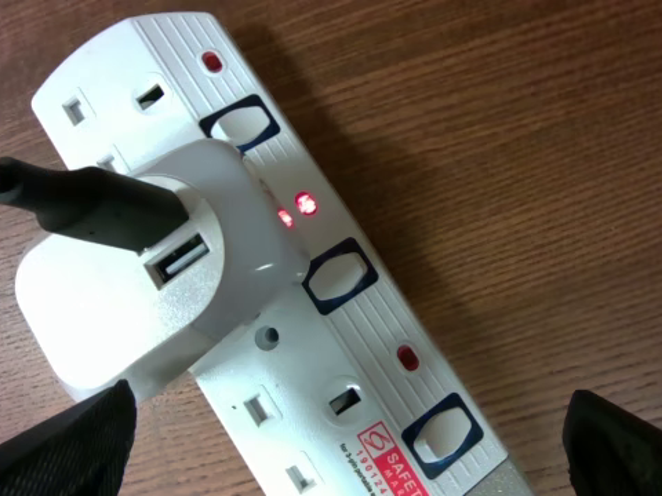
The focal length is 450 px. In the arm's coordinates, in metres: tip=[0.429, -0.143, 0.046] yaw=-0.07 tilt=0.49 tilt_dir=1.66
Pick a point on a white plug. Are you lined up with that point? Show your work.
White plug: pixel (128, 312)
Going straight down, the gripper lands at: (359, 376)
Error right in the picture ≈ -0.050 m
Error up in the picture ≈ 0.020 m
Picture right, in the arm's axes = (cos(yaw), sin(yaw)) = (cos(-0.07), sin(-0.07)) = (0.998, -0.070)
Picture up, in the arm's axes = (-sin(yaw), cos(yaw)) = (0.070, 0.998)
Move = error right × picture right + error up × picture up = -0.050 × (0.998, -0.070) + 0.020 × (0.070, 0.998) = (-0.049, 0.023) m
New position = tip + move = (0.429, -0.143) + (-0.049, 0.023) = (0.380, -0.120) m
Distance to move = √((-0.049)² + 0.023²) = 0.054 m
Lined up (within 0.02 m)? 0.054 ≥ 0.02, so no
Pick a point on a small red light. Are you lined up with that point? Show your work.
Small red light: pixel (211, 61)
Going straight down, the gripper lands at: (359, 376)
Error right in the picture ≈ -0.048 m
Error up in the picture ≈ 0.096 m
Picture right, in the arm's axes = (cos(yaw), sin(yaw)) = (cos(-0.07), sin(-0.07)) = (0.998, -0.070)
Picture up, in the arm's axes = (-sin(yaw), cos(yaw)) = (0.070, 0.998)
Move = error right × picture right + error up × picture up = -0.048 × (0.998, -0.070) + 0.096 × (0.070, 0.998) = (-0.041, 0.099) m
New position = tip + move = (0.429, -0.143) + (-0.041, 0.099) = (0.388, -0.044) m
Distance to move = √((-0.041)² + 0.099²) = 0.107 m
Lined up (within 0.02 m)? 0.107 ≥ 0.02, so no
